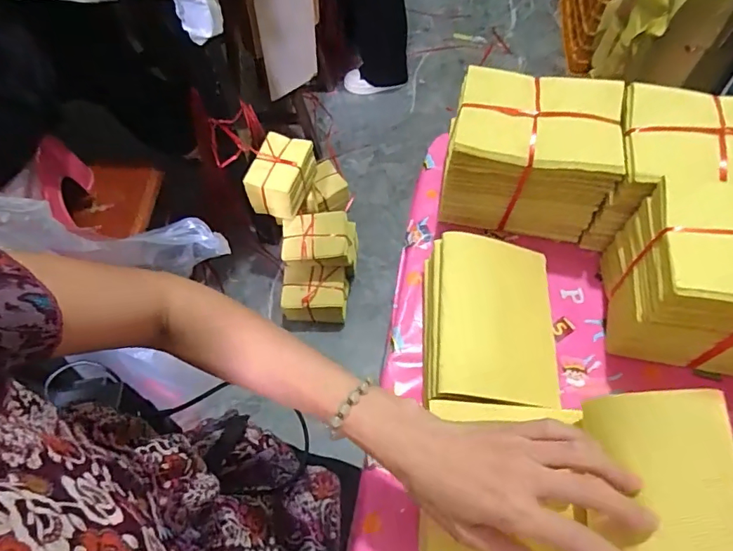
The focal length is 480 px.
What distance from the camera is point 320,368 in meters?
0.364

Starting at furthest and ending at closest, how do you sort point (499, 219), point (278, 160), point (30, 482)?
point (278, 160), point (499, 219), point (30, 482)

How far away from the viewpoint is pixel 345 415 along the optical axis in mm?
339

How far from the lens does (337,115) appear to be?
1.700m

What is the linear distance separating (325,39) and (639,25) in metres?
0.962

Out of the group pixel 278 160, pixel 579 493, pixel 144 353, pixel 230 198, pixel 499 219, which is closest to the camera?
pixel 579 493

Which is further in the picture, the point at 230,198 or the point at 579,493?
the point at 230,198

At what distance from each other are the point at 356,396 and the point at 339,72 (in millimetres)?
1691

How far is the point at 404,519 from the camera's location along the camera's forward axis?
42.6 centimetres

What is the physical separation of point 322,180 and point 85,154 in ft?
1.985

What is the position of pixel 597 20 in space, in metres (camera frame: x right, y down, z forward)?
(0.735, -0.811, 1.524)

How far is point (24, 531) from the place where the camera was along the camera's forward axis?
21.3 cm

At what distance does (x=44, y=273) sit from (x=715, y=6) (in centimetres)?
133.6

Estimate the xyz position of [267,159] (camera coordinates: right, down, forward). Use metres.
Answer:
(-0.235, -0.274, 1.134)

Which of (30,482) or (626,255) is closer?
(30,482)

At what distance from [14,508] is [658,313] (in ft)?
1.481

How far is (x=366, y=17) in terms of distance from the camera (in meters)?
1.593

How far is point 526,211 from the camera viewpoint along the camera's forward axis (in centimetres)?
52.5

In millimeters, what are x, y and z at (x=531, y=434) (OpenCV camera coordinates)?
(113, 109, 327)

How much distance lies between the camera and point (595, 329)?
1.675 feet

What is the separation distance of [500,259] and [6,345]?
1.317 feet

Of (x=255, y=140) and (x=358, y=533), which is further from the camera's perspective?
(x=255, y=140)

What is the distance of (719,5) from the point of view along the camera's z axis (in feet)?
3.366
